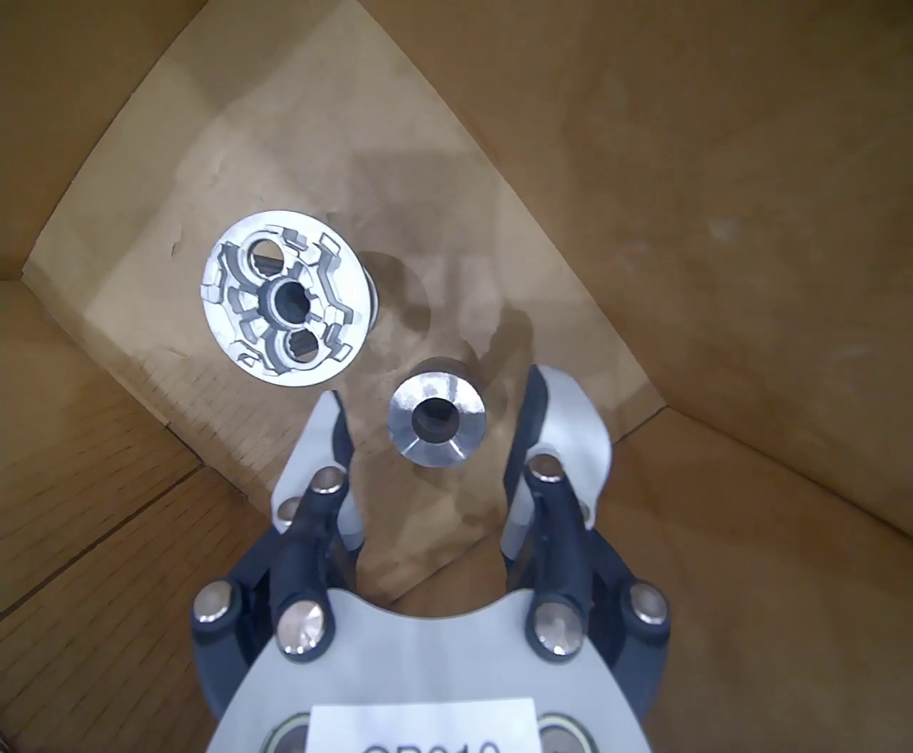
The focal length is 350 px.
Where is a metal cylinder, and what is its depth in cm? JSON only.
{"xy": [289, 299], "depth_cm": 12.6}
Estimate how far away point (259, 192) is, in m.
0.159
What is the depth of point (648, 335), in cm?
14.8
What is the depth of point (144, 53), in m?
0.128
